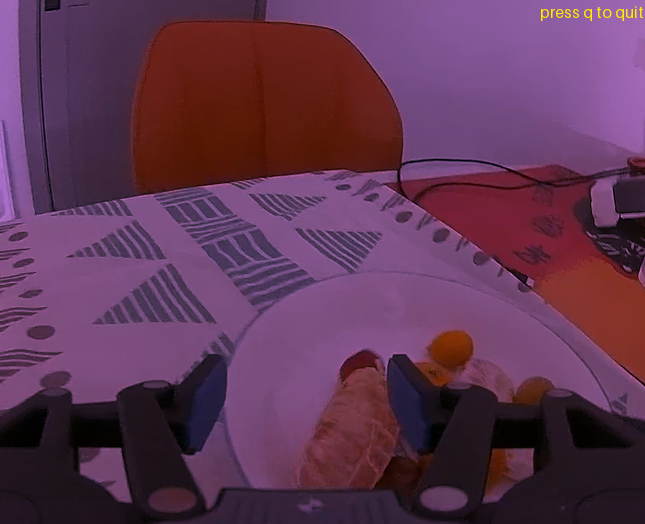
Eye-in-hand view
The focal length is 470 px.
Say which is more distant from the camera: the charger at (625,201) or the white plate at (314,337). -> the charger
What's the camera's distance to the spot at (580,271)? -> about 43.0 cm
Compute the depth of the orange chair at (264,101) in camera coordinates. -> about 72.8 cm
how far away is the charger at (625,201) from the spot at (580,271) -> about 18.2 cm
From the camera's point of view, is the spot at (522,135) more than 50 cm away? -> yes
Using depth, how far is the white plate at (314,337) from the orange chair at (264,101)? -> about 56.8 cm
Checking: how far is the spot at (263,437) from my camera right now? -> about 19.0 cm
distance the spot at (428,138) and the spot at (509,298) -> about 80.8 cm
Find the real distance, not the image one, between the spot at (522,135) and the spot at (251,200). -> about 65.4 cm
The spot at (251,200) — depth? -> about 44.6 cm
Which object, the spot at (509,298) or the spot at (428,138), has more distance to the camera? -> the spot at (428,138)
